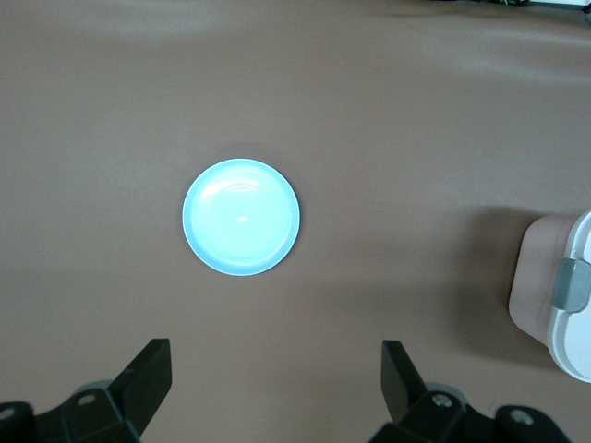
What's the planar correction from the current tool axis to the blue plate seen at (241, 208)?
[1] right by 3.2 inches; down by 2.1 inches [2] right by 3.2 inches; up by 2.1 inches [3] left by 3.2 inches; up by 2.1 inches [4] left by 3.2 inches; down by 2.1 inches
3

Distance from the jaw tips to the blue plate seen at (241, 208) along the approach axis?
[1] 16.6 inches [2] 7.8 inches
1

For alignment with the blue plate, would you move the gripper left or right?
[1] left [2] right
1

